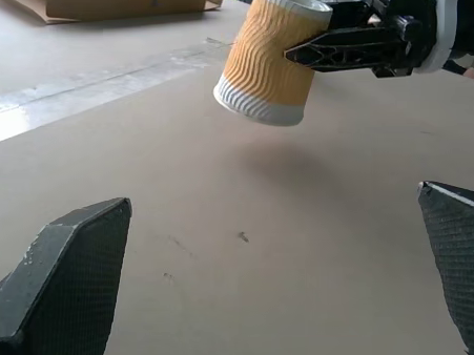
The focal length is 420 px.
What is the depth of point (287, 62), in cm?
29.6
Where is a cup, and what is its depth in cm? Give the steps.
Pixel: (262, 86)
Endpoints: (236, 40), (313, 70)
Span in the image = √((313 - 236)² + (70 - 40)²) = 83 px
Physical span ≈ 6.2 cm
Depth = focal length × physical span / span in the image = 420 × 6.2 / 83 = 31.4 cm
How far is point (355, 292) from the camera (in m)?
0.219
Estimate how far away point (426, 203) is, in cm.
10.0
